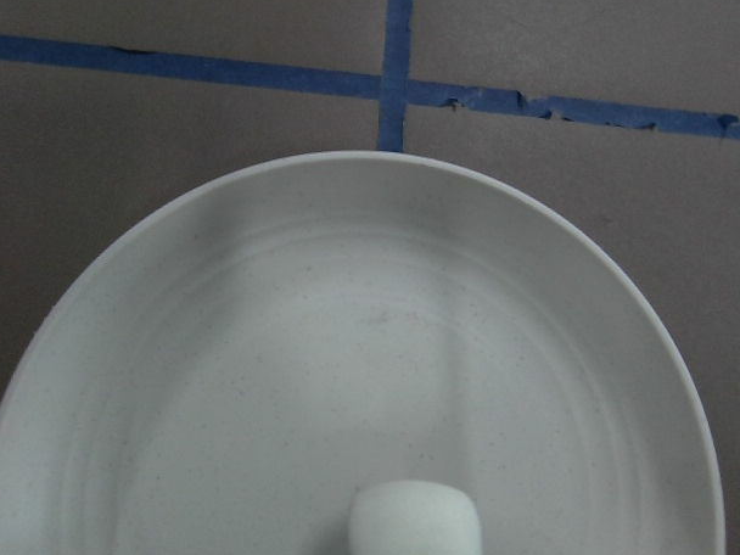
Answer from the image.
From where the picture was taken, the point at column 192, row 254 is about 17.3 cm away.
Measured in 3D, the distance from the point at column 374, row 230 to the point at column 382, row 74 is 6.5 cm.
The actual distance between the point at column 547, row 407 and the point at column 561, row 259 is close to 4.8 cm.
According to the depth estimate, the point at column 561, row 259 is 17.9 cm from the camera.
